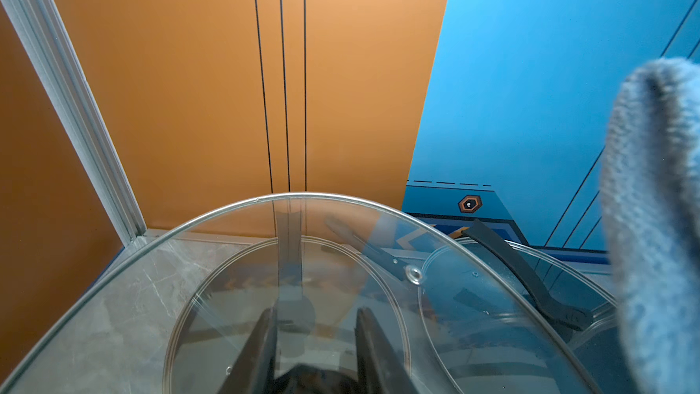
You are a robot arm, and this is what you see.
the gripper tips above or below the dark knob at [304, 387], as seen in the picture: Above.
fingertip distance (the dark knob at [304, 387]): 0.8 inches.
